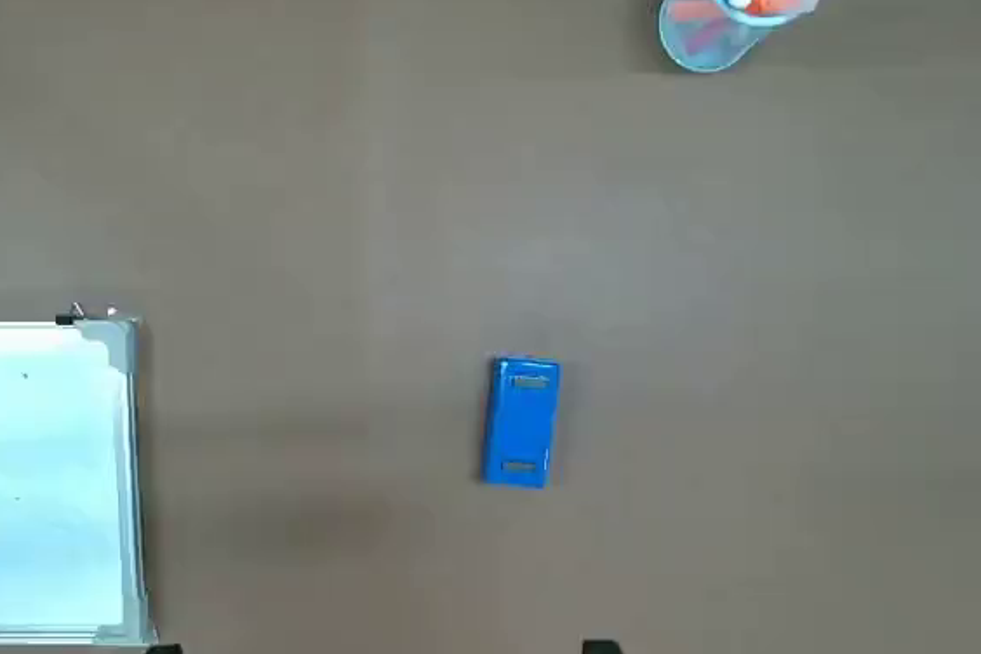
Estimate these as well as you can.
Is the width of the eraser above 0.1 m? Format: JSON
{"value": false}
Measure longest side of the eraser. Report lengths in m. No need to be exact. Format: JSON
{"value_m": 0.11}
Please report the distance between the lens and the eraser. Report lengths in m. No need to be exact. Format: JSON
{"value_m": 0.57}
